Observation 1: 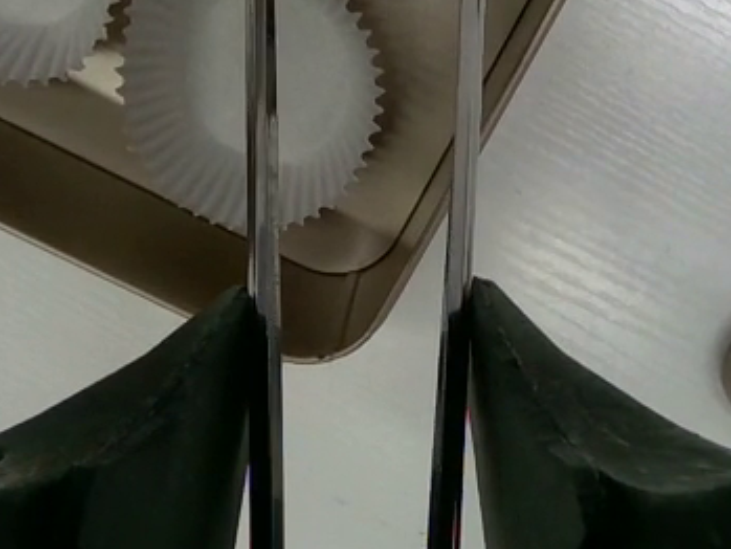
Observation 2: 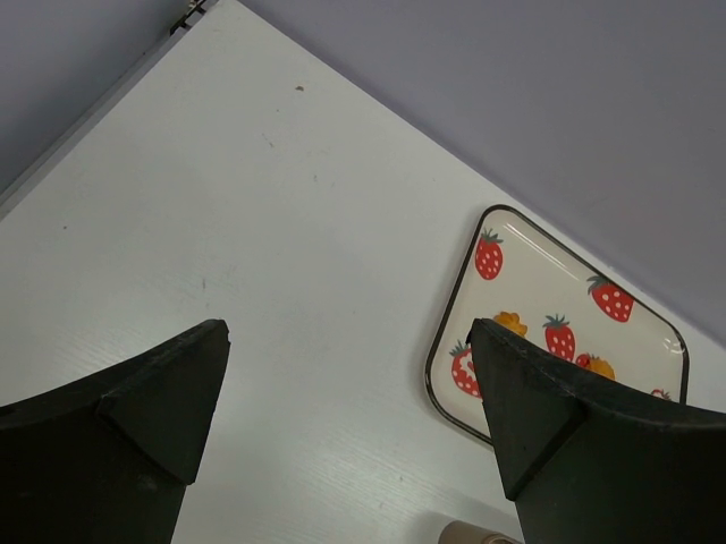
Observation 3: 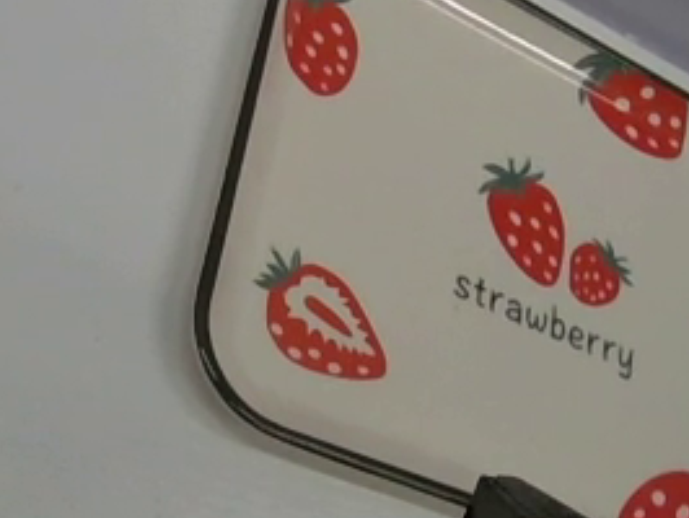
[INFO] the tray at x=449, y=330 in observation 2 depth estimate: 45.6 centimeters
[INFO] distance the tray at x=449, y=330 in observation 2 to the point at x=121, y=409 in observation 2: 39.5 centimeters
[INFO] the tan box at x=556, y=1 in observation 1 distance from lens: 16.9 centimeters
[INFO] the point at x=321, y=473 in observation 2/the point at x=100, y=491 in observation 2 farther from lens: the point at x=321, y=473 in observation 2
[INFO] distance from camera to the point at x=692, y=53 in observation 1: 22.1 centimeters
